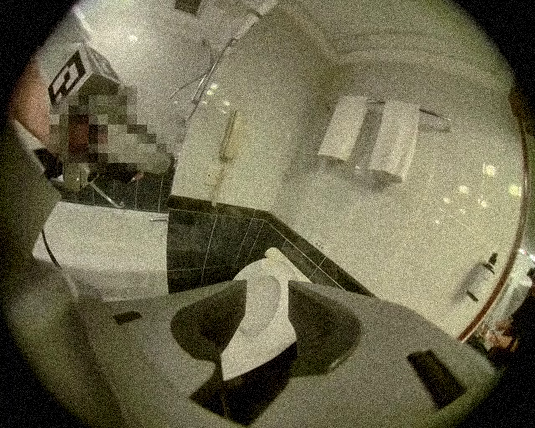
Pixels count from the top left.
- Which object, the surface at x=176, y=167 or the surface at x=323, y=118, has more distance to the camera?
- The surface at x=323, y=118.
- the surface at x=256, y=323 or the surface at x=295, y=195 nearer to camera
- The surface at x=256, y=323.
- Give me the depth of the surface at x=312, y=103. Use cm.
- Approx. 60.3 centimetres.
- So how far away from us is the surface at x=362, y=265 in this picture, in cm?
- Approx. 41.6 centimetres.
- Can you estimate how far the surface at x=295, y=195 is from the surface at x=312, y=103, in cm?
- Approx. 60.7 centimetres.
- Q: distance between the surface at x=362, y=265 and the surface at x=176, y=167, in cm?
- Approx. 84.1 centimetres.
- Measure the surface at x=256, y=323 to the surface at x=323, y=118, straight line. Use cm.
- Approx. 110.6 centimetres.
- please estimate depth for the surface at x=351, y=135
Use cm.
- Approx. 40.3 centimetres.
